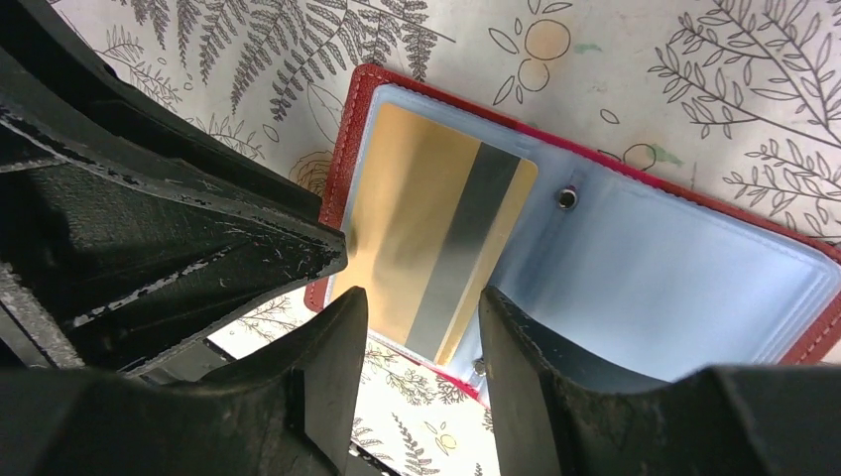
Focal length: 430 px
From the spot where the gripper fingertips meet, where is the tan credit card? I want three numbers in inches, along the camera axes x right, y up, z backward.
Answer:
(0.3, 1.4, 0.4)
